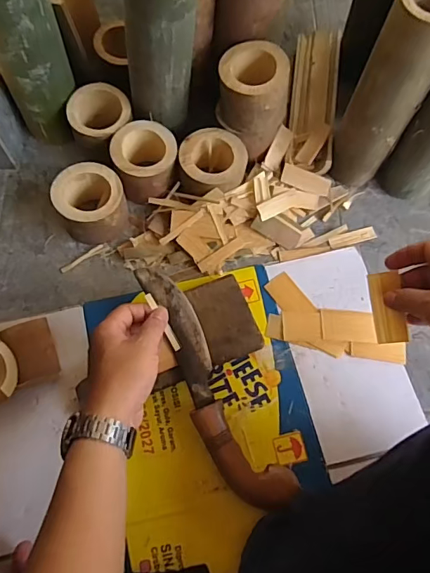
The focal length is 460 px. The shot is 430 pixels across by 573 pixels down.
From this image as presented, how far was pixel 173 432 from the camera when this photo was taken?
569 millimetres

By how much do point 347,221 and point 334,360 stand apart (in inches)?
8.59

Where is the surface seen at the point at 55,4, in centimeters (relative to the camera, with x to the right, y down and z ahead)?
(-21.0, -37.0, 60.3)

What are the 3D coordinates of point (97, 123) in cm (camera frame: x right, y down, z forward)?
(-17.9, -24.8, 69.9)

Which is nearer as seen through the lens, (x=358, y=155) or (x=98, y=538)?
(x=98, y=538)

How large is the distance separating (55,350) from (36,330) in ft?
0.11

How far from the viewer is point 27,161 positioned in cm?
71.2

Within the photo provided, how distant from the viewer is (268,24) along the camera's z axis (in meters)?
0.61

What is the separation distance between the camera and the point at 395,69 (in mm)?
520

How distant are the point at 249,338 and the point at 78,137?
1.275ft

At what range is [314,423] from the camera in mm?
580

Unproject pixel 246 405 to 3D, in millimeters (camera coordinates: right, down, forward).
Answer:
(41, 151, 583)

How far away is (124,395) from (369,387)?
0.34 m

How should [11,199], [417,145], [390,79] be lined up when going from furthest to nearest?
[11,199] → [417,145] → [390,79]

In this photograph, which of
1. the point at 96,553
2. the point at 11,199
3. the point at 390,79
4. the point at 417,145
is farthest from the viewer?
the point at 11,199

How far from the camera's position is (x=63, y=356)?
0.58m

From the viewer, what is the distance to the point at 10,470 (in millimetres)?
544

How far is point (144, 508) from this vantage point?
0.54 m

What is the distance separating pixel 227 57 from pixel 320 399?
1.532 feet

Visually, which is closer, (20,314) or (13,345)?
(13,345)

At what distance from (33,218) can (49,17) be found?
263 millimetres

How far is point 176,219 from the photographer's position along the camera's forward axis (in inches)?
25.22

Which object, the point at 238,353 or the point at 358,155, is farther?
the point at 358,155
